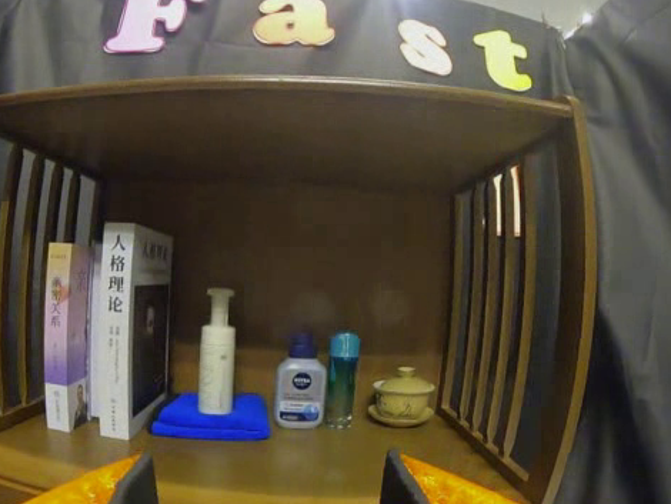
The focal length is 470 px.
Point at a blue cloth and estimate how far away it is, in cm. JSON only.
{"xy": [182, 420], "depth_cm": 50.5}
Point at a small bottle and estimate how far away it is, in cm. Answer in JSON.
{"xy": [301, 370], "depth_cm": 55.3}
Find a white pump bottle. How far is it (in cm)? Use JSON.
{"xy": [219, 334], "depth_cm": 56.8}
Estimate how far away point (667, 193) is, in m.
0.832
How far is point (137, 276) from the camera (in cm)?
49.4
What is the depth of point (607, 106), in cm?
109.4
